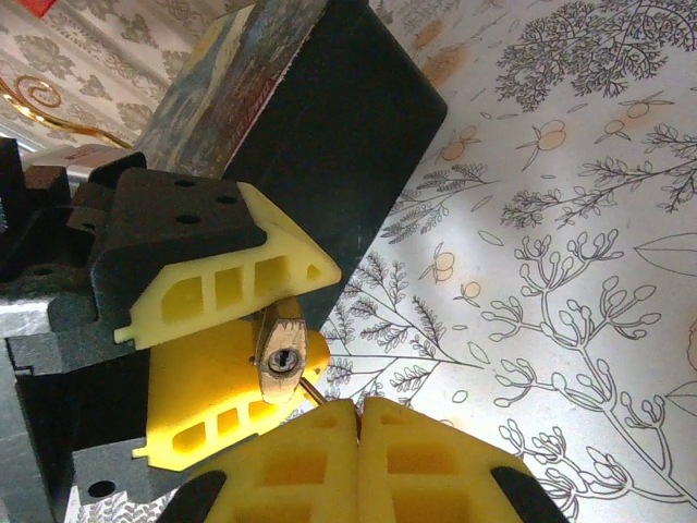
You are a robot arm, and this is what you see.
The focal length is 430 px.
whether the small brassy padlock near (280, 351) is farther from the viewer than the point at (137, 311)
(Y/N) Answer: Y
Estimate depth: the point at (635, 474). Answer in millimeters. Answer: 113 mm.
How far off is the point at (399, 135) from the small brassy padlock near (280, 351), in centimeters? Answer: I'd say 12.8 cm.
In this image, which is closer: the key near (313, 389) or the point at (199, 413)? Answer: That would be the point at (199, 413).
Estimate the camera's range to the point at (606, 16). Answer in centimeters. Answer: Its depth is about 18.2 cm.
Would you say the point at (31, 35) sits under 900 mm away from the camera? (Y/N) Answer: Y
